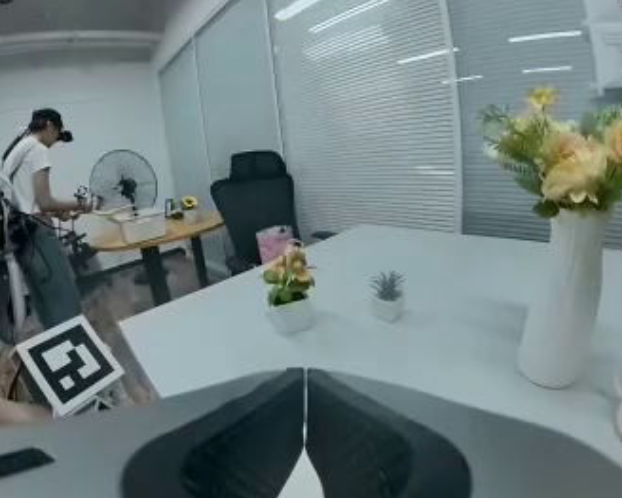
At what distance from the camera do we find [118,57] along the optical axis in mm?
2508

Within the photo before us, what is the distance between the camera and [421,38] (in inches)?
37.72

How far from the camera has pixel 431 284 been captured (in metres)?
0.63

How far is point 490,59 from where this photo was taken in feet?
2.72

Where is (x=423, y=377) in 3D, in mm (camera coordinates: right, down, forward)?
(157, 182, 370)

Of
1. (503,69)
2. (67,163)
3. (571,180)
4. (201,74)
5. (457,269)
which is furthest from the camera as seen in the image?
(67,163)

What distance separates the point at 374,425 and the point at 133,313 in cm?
262.0

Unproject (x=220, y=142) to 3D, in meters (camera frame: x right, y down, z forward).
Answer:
(-0.745, -0.869, 2.195)

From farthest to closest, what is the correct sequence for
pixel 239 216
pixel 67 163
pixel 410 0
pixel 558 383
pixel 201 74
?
pixel 67 163 → pixel 201 74 → pixel 239 216 → pixel 410 0 → pixel 558 383

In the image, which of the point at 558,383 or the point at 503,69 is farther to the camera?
the point at 503,69

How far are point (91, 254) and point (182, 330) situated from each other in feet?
9.47

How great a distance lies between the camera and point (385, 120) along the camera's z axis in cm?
120.4

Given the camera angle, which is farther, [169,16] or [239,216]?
[169,16]

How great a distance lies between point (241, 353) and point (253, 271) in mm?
378

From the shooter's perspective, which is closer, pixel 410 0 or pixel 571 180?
pixel 571 180

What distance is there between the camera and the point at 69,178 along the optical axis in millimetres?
2446

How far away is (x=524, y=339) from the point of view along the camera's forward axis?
331mm

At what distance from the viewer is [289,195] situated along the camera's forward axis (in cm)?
166.5

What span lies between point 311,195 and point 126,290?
222.1cm

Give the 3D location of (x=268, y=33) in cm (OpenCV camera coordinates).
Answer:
(-26.9, -134.3, 149.2)

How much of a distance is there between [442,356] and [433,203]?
917 mm

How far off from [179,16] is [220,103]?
1270mm

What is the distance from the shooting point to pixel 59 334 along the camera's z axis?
0.18 m
